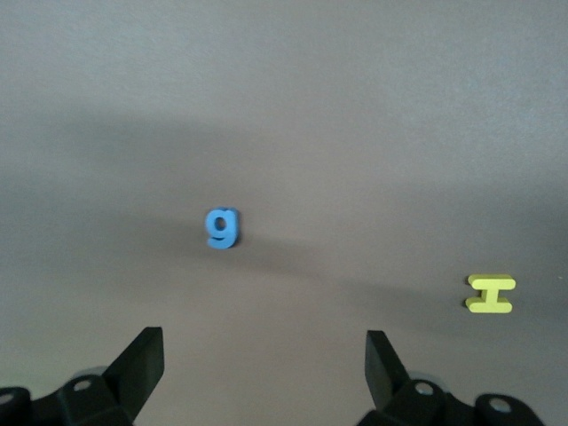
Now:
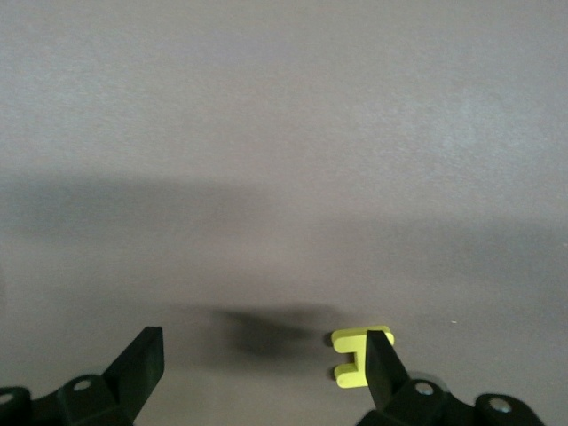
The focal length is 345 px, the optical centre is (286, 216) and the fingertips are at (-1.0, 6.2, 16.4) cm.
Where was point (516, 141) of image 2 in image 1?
out of view
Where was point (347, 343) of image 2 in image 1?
[483, 283]
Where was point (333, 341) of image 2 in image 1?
[470, 281]
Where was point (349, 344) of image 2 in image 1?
[484, 284]
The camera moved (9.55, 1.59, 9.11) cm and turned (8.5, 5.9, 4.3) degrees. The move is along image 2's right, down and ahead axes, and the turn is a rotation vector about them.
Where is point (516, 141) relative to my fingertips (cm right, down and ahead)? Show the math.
Match in image 1: out of view, so can't triangulate
Depth ≈ 17.0 cm
Right of the camera = (x − centre x) × depth / focal length = (516 − 286) × 17.0 / 345 = 11.3 cm
Down from the camera = (y − centre y) × depth / focal length = (141 − 216) × 17.0 / 345 = -3.7 cm
Offset = (right, down, depth) − fingertips = (11.3, -3.7, 17.0) − (-1.0, 6.2, 16.4) = (12.3, -9.9, 0.6) cm
Between the fingers? no
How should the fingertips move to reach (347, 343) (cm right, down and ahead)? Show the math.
Match in image 1: (483, 283)
Lens distortion: small
Without the rotation = (483, 283) rotated by (-8.5, -5.9, -4.3) degrees = (451, 319)
Disparity in x = 451 − 347 = 104 px
Pixels from centre = 451 − 286 = 165 px
Depth = (focal length × move right − pixels from centre × move ahead) / disparity = (345 × 9.55 − 165 × 9.11) / 104 = (3294.75 − 1503.15) / 104 = 1791.6 / 104 = 17.2 cm
Right of the camera = (x − centre x) × depth / focal length = (347 − 286) × 17.2 / 345 = 3.0 cm
Down from the camera = (y − centre y) × depth / focal length = (343 − 216) × 17.2 / 345 = 6.3 cm
Offset = (right, down, depth) − fingertips = (3.0, 6.3, 17.2) − (-1.0, 6.2, 16.4) = (4.0, 0.1, 0.8) cm
Between the fingers? maybe
